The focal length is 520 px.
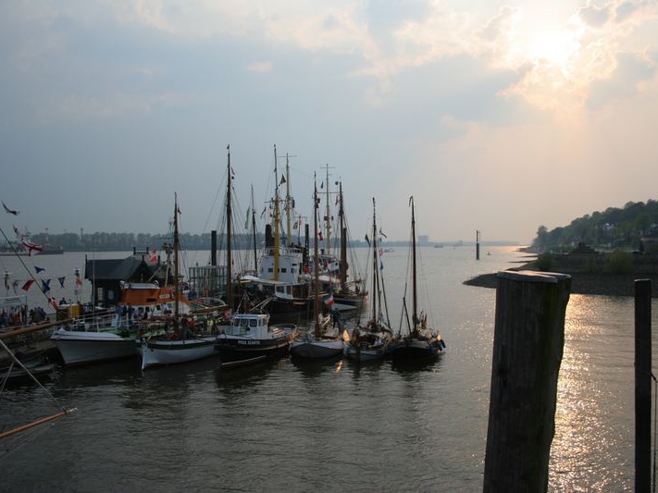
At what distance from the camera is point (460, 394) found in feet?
82.7

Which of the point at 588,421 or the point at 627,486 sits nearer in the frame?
the point at 627,486

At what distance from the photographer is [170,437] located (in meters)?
19.7

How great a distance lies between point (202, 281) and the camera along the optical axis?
196 ft

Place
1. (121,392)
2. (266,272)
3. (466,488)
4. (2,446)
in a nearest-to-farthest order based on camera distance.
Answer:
(466,488), (2,446), (121,392), (266,272)

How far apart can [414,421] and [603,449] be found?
688 cm

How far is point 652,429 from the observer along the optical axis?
64.3 feet

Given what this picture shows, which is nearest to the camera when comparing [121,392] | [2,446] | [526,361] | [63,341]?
[526,361]

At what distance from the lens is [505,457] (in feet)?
14.0

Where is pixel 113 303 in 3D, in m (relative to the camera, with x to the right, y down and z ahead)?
(-17.38, 4.64, 41.98)

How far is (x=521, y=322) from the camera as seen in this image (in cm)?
404

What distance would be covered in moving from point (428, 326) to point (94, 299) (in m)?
29.4

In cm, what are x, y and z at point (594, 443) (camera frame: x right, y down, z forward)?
(959, 712, 1879)

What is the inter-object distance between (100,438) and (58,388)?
8.90m

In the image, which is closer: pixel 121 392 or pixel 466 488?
pixel 466 488

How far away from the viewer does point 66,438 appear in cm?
1963

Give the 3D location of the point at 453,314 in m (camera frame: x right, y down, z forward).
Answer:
(13.66, 7.47, 57.36)

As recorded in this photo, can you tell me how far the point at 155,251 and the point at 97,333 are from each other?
40.5 ft

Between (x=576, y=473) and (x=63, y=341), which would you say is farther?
(x=63, y=341)

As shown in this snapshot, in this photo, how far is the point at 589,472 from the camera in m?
16.5

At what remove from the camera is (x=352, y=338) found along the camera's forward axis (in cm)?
3412

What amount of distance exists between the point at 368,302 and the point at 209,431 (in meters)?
53.5

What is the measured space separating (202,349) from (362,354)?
10.2 meters
